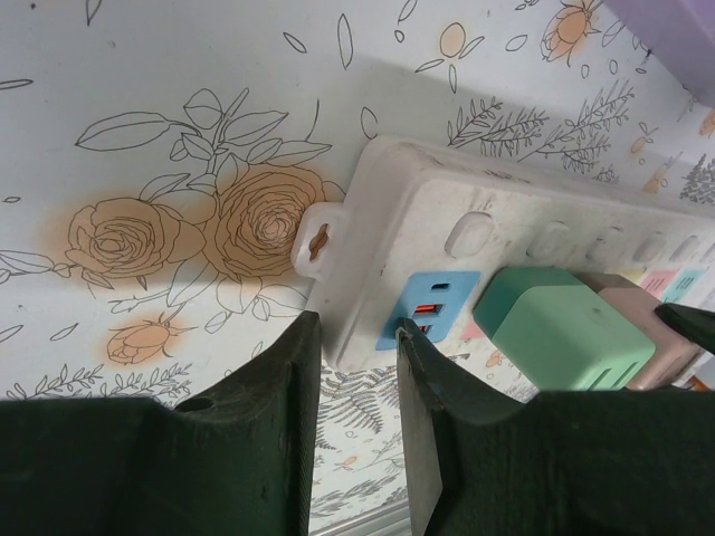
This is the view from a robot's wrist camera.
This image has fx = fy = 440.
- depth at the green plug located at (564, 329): 5.3 inches
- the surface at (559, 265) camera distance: 6.7 inches
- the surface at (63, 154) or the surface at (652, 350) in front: the surface at (63, 154)
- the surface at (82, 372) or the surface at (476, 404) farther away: the surface at (82, 372)
